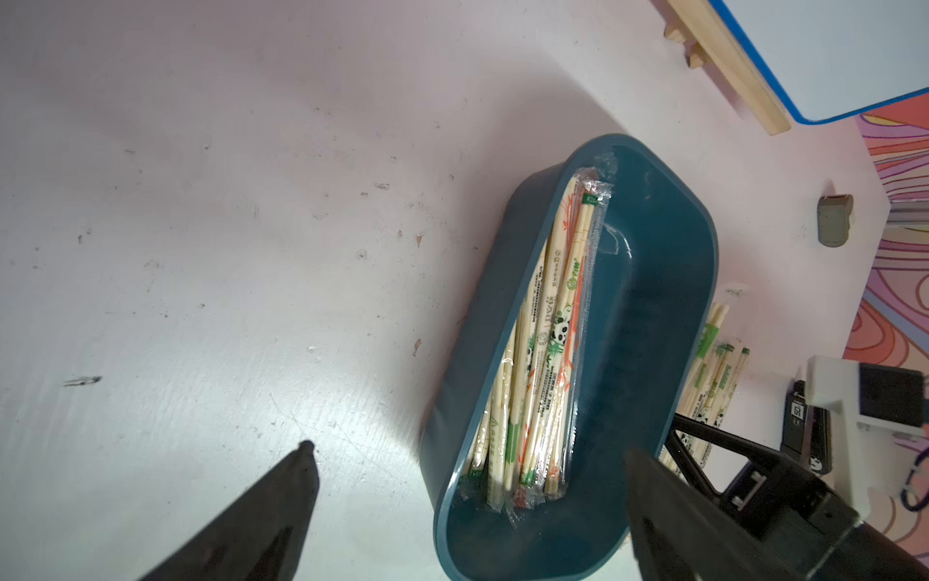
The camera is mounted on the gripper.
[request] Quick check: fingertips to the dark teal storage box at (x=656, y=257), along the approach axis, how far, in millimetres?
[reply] About 188 millimetres, forward only.
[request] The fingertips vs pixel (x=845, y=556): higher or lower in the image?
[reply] In the image, the fingertips appear higher than pixel (x=845, y=556).
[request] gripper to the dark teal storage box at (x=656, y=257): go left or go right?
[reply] Right, as far as I can tell.
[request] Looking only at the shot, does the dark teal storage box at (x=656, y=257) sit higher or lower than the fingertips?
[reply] The dark teal storage box at (x=656, y=257) is higher in the shot.
